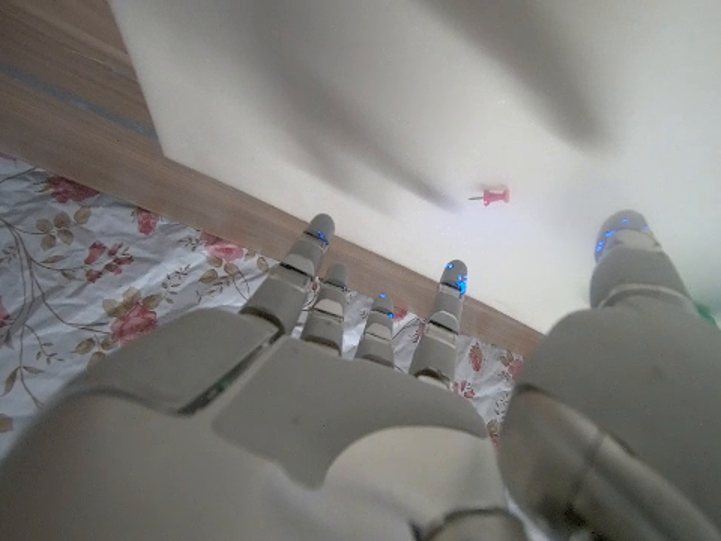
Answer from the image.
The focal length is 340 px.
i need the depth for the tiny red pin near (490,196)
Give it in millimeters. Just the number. 187
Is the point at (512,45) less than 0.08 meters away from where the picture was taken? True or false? false
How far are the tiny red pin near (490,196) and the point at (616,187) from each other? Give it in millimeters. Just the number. 62
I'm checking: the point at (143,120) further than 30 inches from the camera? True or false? false
